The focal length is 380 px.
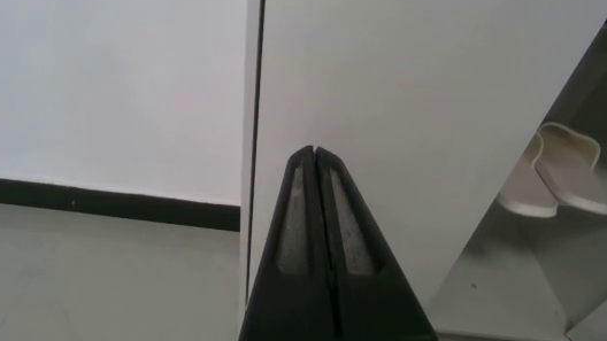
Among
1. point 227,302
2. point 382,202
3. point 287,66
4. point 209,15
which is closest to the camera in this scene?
point 287,66

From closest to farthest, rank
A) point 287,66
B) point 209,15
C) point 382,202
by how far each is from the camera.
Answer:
point 287,66 → point 382,202 → point 209,15

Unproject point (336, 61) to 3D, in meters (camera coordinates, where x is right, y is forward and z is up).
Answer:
(0.027, 0.324, 0.092)

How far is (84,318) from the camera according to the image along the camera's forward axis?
691 mm

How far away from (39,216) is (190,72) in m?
0.535

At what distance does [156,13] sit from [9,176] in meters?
0.546

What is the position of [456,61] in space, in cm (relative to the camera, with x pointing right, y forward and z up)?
(12.8, 32.6, 9.1)

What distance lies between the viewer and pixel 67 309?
0.700 meters

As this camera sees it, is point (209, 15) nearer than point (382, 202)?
No

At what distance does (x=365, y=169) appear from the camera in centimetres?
39.7

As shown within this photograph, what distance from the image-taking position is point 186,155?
30.17 inches

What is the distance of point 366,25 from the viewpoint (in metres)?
0.306

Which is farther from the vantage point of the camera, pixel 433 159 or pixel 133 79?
pixel 133 79

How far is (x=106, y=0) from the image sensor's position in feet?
1.938

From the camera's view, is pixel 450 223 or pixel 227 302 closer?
pixel 450 223

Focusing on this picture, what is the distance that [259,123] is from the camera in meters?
0.358

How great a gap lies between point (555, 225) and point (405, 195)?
449 mm

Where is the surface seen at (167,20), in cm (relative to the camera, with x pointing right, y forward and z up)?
(-22.1, 60.6, 24.4)

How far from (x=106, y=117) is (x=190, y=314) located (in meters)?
0.418

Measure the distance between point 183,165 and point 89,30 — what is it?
0.980ft

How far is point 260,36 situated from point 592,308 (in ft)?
2.113

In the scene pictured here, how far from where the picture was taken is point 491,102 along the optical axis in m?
0.350

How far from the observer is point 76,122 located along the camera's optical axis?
727 mm
